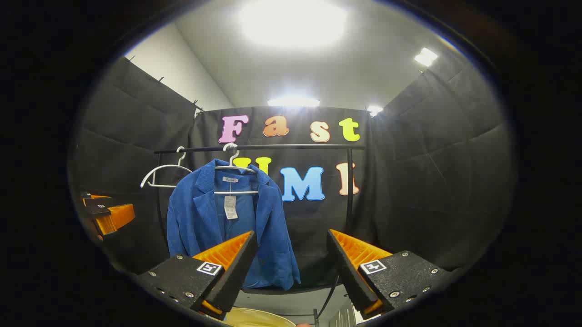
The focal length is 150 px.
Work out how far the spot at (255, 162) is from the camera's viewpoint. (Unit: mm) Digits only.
1155
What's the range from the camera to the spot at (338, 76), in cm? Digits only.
209.8
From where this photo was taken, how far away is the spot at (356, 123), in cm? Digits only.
123.0
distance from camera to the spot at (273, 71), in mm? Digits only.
2076
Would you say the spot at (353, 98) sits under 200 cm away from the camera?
no
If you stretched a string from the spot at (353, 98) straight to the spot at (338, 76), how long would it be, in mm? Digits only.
793
